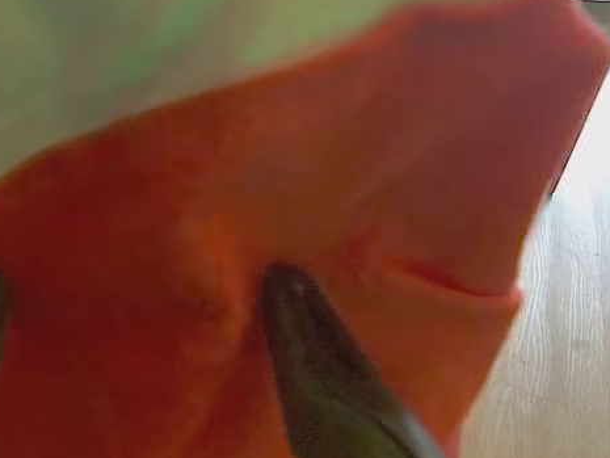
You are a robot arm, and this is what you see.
What's the depth of the spot at (x=606, y=310) in this frame?

1.280 metres.

What's the depth of the spot at (x=508, y=381) in this frame?

1.046 metres.

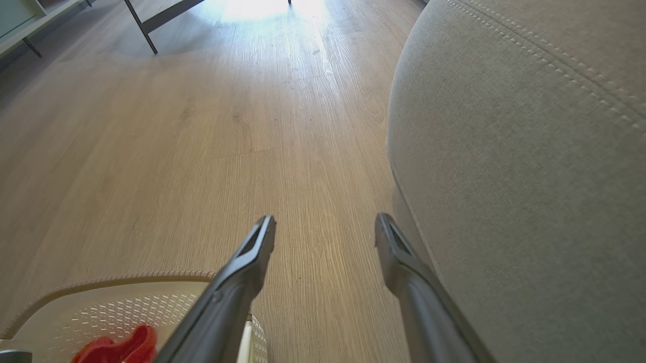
What's the depth of the floor seen at (x=176, y=150) in this frame?

0.653 metres.

What's the depth of the spot at (x=242, y=19) in this frame?

1.201 metres.

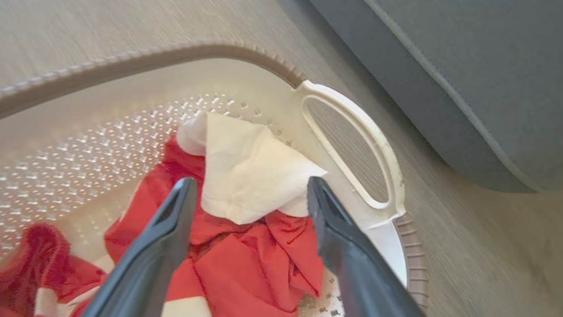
What's the depth of the spot at (x=514, y=51) in this frame?

0.275 metres.

What's the depth of the red clothing seen at (x=252, y=272) in this frame?

0.215 metres.

